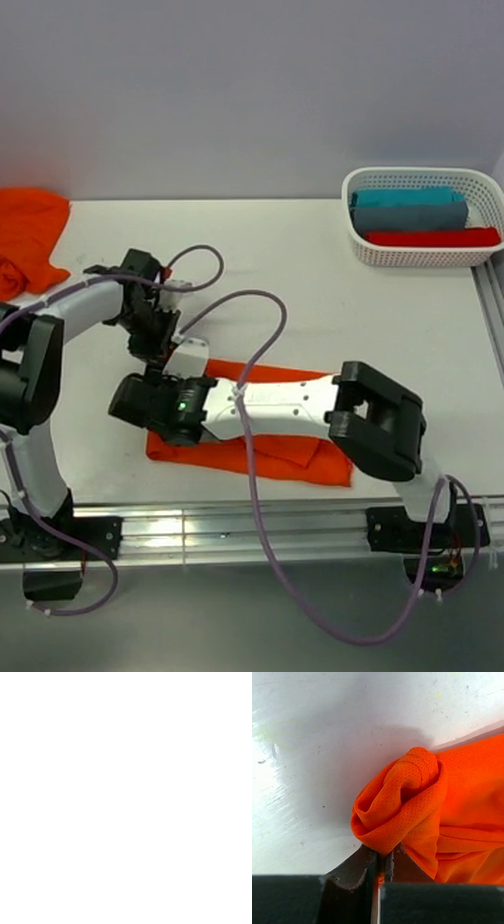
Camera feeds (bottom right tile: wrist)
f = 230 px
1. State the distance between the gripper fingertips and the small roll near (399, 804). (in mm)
about 39 mm
